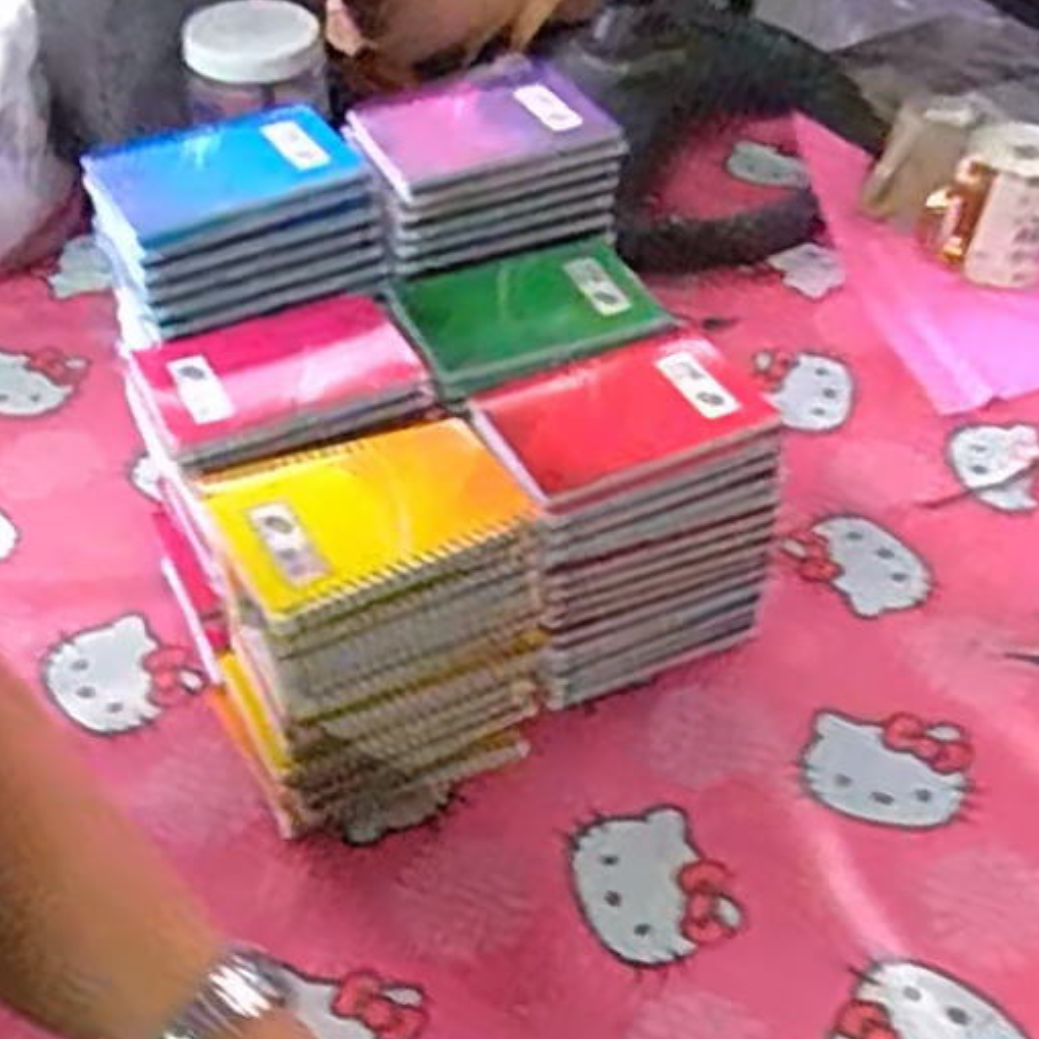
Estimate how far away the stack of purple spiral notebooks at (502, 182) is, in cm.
83.8
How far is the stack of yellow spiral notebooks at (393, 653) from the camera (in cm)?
70.8
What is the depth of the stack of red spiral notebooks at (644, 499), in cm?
76.3
